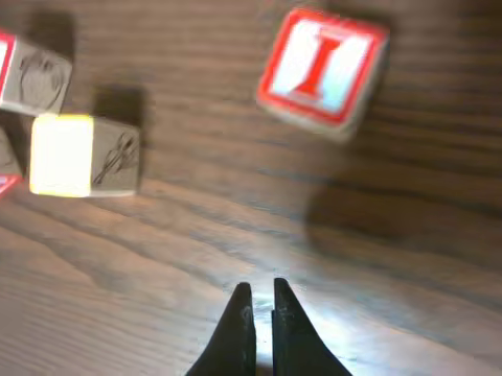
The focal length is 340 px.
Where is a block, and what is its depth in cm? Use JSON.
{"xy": [85, 146], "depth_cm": 12.6}
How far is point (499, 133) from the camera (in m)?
0.11
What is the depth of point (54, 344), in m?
0.17
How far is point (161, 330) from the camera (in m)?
0.15
